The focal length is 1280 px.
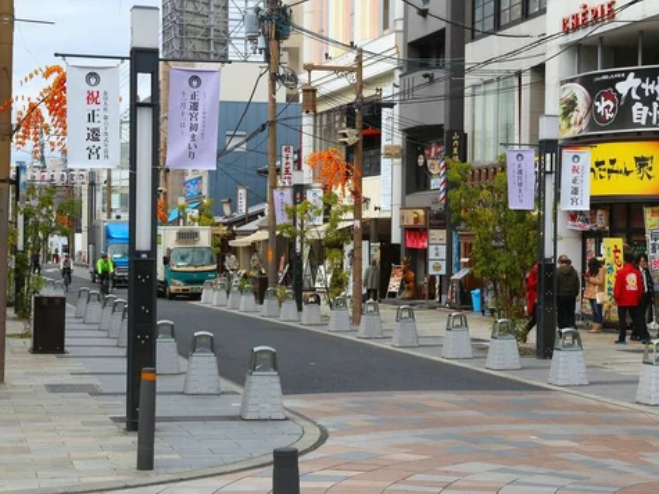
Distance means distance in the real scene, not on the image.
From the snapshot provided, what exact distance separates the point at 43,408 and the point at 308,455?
14.0 feet

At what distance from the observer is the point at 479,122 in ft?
134

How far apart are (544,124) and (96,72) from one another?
1032cm

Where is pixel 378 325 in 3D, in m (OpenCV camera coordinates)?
(1.10, 1.77, 28.84)

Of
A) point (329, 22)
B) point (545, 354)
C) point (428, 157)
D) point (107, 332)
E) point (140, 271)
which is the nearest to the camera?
point (140, 271)

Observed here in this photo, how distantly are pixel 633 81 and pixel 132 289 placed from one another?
19.0 meters

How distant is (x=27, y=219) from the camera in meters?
32.0

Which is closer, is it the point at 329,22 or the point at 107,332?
the point at 107,332

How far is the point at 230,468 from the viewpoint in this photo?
1120 cm

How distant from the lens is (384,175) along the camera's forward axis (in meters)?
48.8

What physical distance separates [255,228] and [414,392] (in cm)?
4790

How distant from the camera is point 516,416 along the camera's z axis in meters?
15.3

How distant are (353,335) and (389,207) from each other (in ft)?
62.8

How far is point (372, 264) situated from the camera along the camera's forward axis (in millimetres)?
41294

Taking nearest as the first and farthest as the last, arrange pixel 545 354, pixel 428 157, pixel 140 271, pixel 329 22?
pixel 140 271, pixel 545 354, pixel 428 157, pixel 329 22

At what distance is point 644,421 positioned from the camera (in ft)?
49.5

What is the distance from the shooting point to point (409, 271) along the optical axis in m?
46.3

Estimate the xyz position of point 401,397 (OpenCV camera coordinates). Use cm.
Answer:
(97, 202, 1714)

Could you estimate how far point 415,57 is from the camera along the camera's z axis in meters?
47.1

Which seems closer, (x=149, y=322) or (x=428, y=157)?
(x=149, y=322)

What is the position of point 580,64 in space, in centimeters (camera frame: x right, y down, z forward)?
(648, -471, 3289)

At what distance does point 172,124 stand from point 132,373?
2645mm

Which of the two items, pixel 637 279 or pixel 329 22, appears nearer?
pixel 637 279
